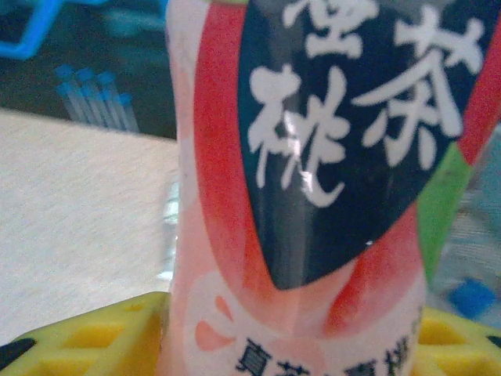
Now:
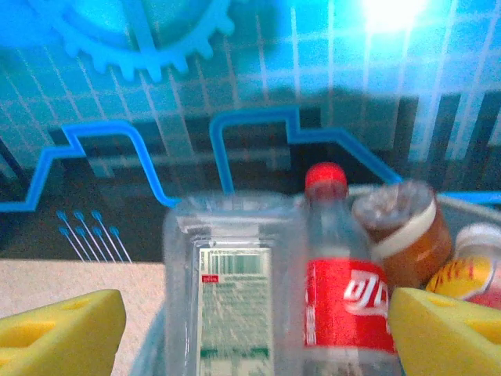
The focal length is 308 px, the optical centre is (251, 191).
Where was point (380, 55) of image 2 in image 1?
out of view
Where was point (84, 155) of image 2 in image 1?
[102, 4]
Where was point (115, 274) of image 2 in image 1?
[118, 143]
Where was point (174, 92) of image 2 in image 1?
out of view
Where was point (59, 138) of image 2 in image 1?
out of view
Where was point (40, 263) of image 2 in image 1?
[31, 120]
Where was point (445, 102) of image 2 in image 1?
out of view
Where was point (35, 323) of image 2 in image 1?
on the gripper
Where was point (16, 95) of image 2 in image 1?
out of view
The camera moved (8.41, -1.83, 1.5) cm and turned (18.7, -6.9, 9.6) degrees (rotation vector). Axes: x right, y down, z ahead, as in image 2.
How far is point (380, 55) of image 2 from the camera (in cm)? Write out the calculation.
In image 1: out of view, so can't triangulate
Depth by eye ~ 32.1 cm
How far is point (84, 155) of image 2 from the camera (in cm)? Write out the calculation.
In image 1: (102, 4)
Lens distortion: small
Without the rotation = (102, 4) rotated by (-18.7, 6.9, -9.6) degrees = (143, 147)
Disparity in x = 143 - 84 = 59 px
Pixels from centre = 143 - 251 = -108 px
Depth = (focal length * move right - pixels from centre * move ahead) / disparity = (308 * 8.41 - (-108) * 1.5) / 59 = (2590.28 - (-162)) / 59 = 2752.28 / 59 = 46.6 cm
